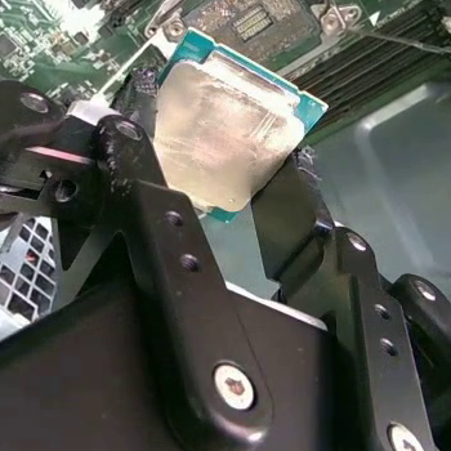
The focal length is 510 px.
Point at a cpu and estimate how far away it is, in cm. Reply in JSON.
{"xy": [223, 137], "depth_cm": 14.4}
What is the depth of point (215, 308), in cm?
7.2
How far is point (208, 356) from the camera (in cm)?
6.4
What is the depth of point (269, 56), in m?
0.289
